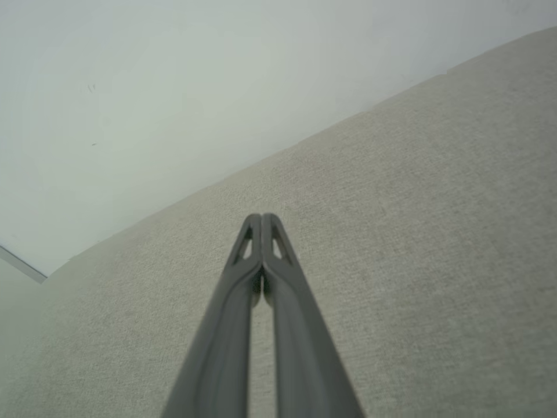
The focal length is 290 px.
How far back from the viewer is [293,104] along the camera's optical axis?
1.911ft

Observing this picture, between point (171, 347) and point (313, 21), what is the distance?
0.542 m

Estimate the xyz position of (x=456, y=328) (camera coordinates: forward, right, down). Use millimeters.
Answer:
(163, 100, 67)

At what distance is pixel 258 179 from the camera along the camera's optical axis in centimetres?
41.0

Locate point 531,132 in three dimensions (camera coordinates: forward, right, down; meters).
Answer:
(0.233, 0.205, -0.062)

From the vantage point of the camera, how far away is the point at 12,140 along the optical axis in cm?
63.4

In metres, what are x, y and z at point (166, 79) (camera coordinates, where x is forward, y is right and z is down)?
(0.552, -0.227, -0.263)

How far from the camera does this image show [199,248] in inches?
13.38

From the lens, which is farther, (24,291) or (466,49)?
(24,291)

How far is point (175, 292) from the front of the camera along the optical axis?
30.1cm

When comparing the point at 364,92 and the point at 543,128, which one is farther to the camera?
the point at 364,92

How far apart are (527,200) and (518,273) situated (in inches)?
2.30

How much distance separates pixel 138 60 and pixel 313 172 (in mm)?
444

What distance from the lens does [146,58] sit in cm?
52.8

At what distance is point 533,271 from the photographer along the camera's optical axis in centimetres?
16.4

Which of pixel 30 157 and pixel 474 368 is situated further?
pixel 30 157

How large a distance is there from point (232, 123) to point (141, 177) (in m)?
0.285

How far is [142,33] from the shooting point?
502mm

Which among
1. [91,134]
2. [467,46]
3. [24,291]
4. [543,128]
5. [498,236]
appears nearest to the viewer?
[498,236]

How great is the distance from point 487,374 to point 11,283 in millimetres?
1255

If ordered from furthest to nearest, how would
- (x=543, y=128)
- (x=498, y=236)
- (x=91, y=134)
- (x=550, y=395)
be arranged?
1. (x=91, y=134)
2. (x=543, y=128)
3. (x=498, y=236)
4. (x=550, y=395)

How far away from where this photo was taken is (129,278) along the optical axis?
1.234 feet

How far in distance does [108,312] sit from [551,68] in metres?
0.565
